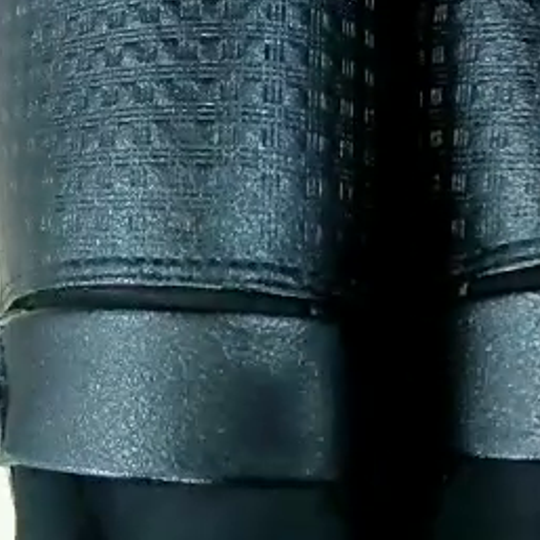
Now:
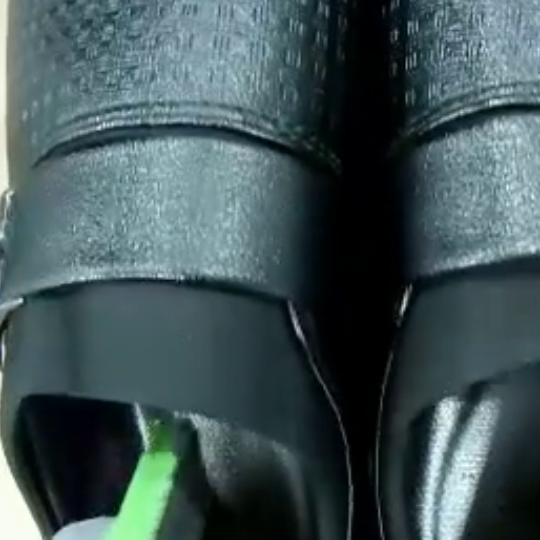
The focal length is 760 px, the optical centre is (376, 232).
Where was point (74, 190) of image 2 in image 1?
moved
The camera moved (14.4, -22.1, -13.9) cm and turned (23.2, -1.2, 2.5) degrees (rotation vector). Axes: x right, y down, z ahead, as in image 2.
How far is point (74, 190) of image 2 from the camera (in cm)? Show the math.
Same point in image 1: it moved, so can't triangulate
Estimated depth ≈ 9.8 cm
